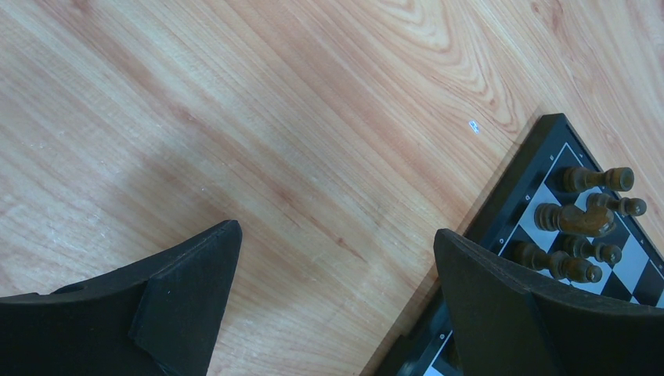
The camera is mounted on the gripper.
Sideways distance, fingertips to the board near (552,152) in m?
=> Right by 0.132 m.
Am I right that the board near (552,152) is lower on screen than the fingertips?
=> No.
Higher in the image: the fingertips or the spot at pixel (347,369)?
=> The fingertips.
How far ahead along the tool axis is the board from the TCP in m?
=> 0.072 m.
